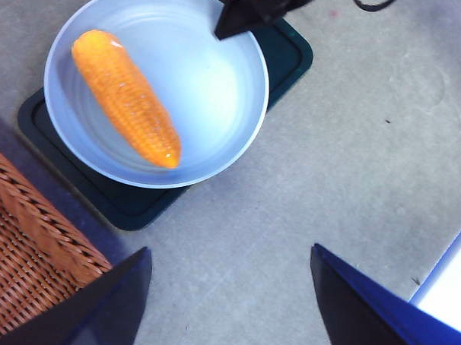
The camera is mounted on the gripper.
<question>Can you tell me whether the brown wicker basket @ (21, 255) or the yellow-orange corn is farther from the gripper's fingertips?</question>
<answer>the brown wicker basket</answer>
<question>With the yellow-orange corn as the reference, is the blue plate @ (212, 89) to its left or right in the image?</question>
<answer>right</answer>
<question>Along the horizontal axis, is the black tray @ (287, 58) left of the end effector? Answer yes or no.</question>
<answer>no</answer>
<question>Would the gripper's fingertips be past the black tray @ (287, 58) after a 20 centimetres push forward? Answer yes or no.</question>
<answer>no</answer>
